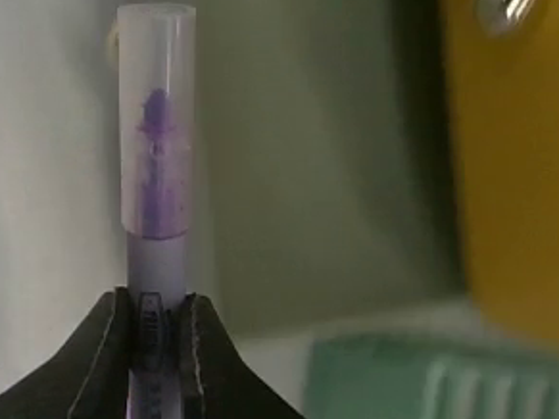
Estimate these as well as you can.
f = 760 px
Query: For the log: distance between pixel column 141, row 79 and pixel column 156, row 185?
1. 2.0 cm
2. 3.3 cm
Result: 1. 2.0 cm
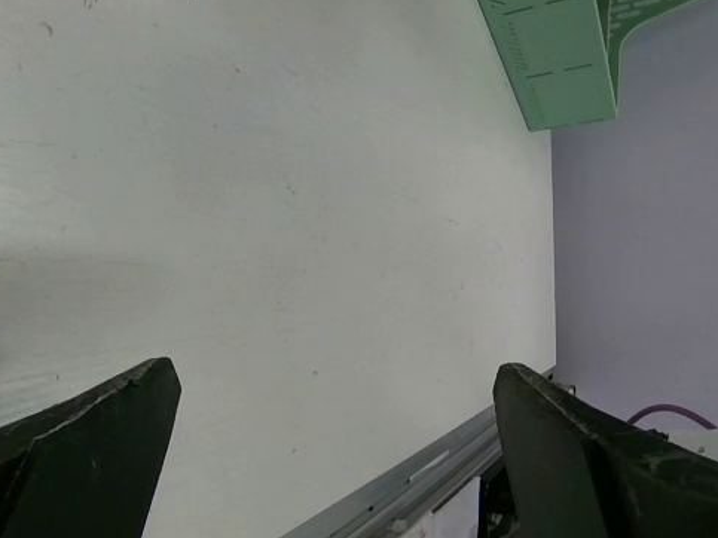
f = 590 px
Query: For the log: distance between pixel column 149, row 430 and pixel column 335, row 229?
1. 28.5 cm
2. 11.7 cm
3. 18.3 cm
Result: 3. 18.3 cm
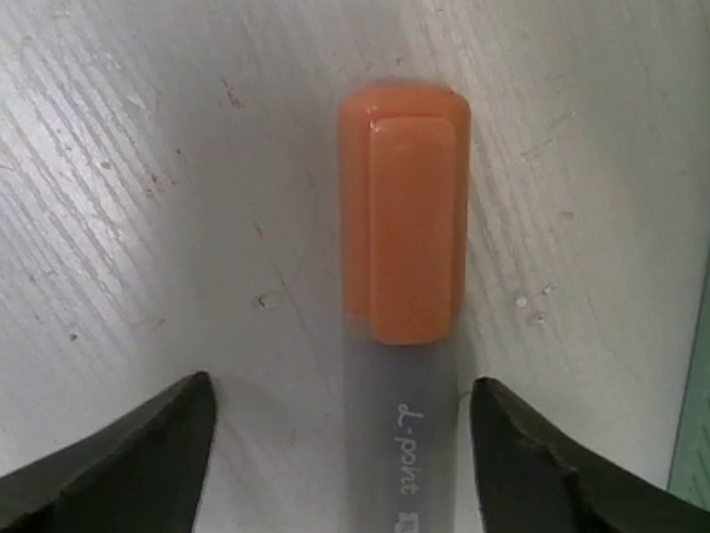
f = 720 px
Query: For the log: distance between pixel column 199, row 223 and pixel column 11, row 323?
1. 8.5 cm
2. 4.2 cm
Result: 2. 4.2 cm
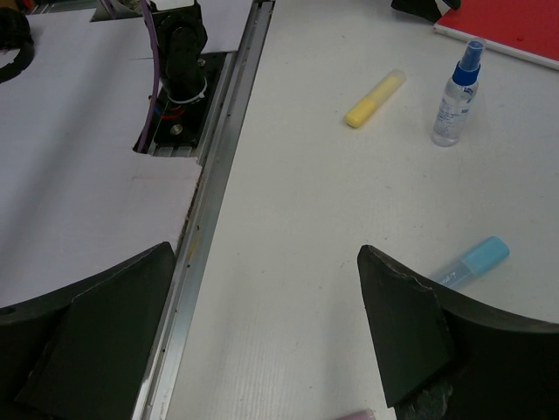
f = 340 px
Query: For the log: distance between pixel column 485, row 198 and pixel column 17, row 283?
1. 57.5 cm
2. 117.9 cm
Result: 1. 57.5 cm
